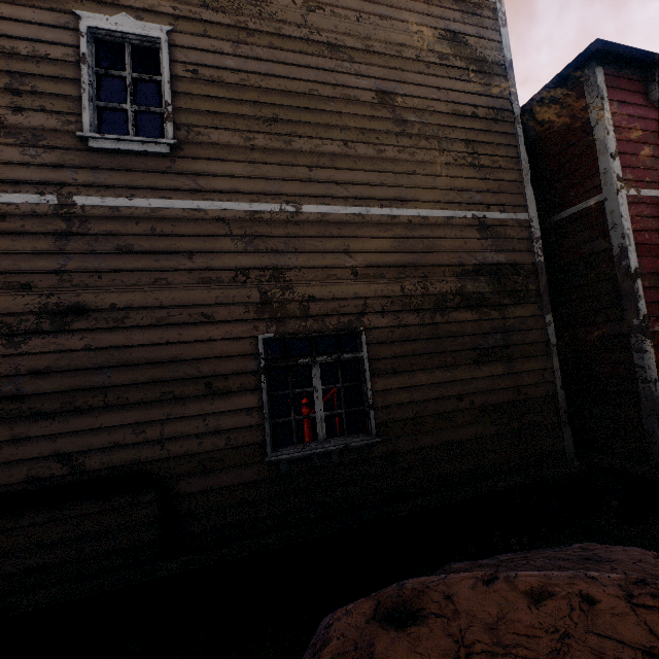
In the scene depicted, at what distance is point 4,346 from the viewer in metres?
3.38

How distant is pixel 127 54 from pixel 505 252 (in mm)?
5900

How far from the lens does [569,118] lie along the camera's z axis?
212 inches

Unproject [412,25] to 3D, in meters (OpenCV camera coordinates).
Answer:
(1.34, -4.91, 5.31)

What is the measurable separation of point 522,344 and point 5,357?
6641 millimetres

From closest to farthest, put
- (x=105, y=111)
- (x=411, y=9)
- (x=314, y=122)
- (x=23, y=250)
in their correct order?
(x=23, y=250) → (x=314, y=122) → (x=411, y=9) → (x=105, y=111)

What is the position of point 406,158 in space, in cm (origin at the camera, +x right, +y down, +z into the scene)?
(116, -259, 498)

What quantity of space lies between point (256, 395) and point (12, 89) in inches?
172

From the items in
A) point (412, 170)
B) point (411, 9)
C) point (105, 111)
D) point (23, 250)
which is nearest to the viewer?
point (23, 250)

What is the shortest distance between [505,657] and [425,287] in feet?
13.3

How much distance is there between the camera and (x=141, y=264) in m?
3.81

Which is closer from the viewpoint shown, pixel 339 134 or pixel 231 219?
pixel 231 219

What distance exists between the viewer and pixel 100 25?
3.94 meters

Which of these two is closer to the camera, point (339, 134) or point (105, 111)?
point (339, 134)

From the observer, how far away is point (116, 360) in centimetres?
364

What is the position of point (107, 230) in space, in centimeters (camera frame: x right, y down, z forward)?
(-253, -113, 375)

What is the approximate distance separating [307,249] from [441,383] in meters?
2.67

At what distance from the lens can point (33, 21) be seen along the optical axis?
3.78 m

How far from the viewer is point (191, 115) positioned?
164 inches

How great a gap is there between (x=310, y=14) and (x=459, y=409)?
612 cm

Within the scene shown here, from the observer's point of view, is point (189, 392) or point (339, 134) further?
point (339, 134)

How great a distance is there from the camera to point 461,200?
5.18 meters

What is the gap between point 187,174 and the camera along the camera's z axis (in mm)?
4078
